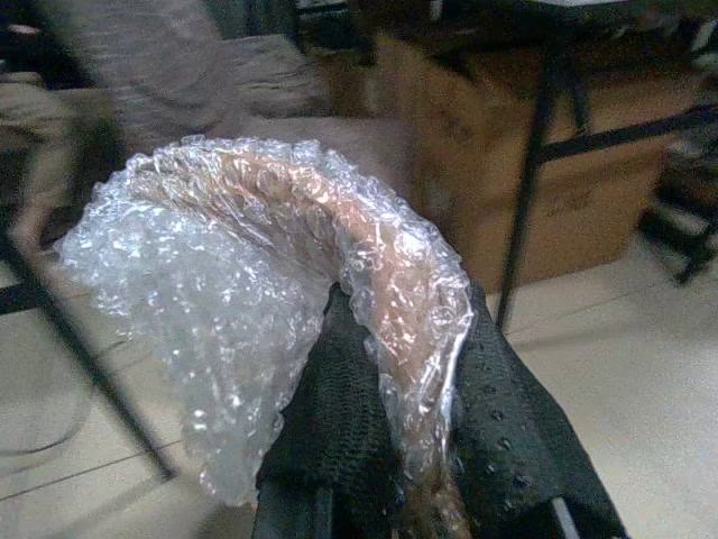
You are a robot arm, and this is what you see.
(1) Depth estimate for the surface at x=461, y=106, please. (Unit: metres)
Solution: Approx. 0.99 m.
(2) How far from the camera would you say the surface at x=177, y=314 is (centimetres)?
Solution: Approx. 11 cm.
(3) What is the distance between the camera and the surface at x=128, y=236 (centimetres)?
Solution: Approx. 11 cm.
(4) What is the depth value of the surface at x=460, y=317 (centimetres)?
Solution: Approx. 7 cm.
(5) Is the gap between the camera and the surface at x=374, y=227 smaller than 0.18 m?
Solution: Yes.
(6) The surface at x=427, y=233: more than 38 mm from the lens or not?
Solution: Yes.
